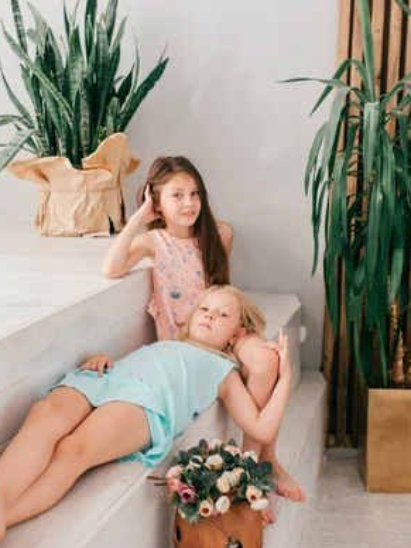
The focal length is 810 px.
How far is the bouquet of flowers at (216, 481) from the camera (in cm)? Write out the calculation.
Opposite edges: (155, 478), (273, 478)
Real size ≈ 25.2 cm
Apparent size = 273 - 155 = 118 px
Distance from the camera = focal length · real size / apparent size = 810 · 25.2 / 118 = 173.0 cm
